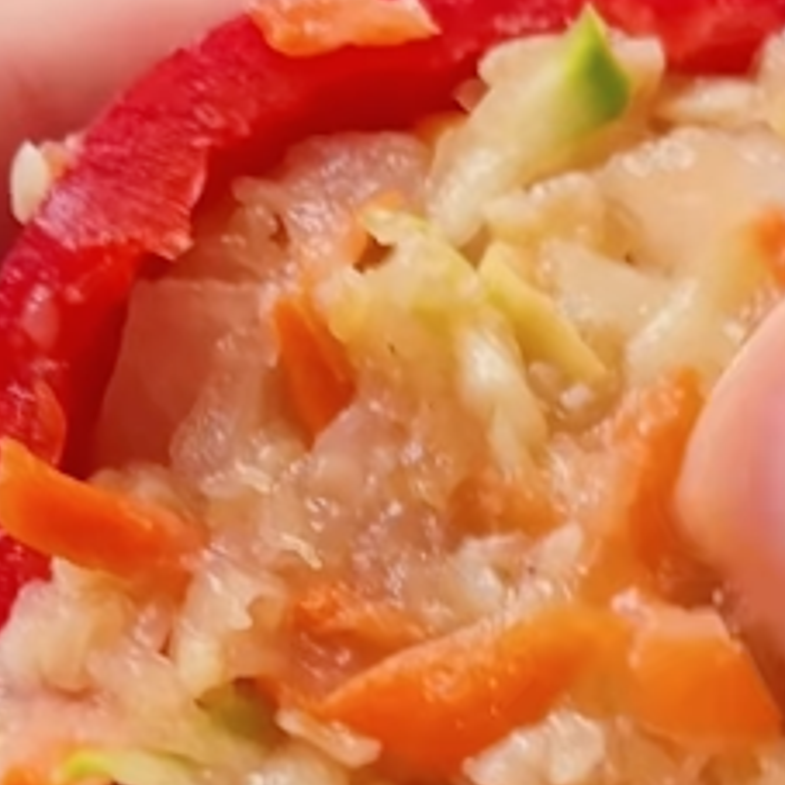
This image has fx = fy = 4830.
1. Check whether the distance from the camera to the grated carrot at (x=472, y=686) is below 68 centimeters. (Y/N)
Y
